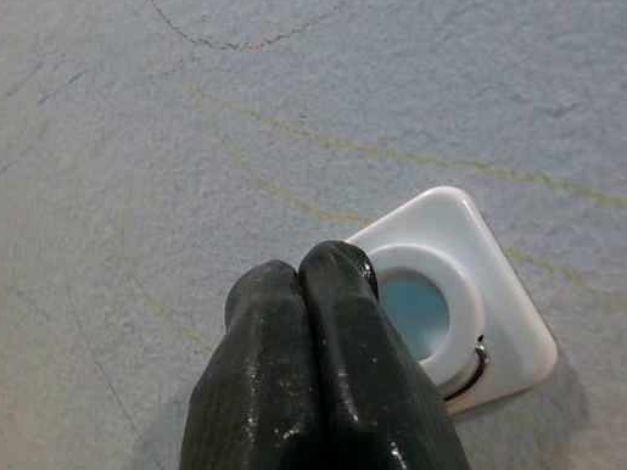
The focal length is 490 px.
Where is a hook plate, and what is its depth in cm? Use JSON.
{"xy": [453, 305], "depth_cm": 9.0}
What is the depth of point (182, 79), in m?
0.14
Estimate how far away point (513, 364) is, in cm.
8.8
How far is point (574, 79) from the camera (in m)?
0.09
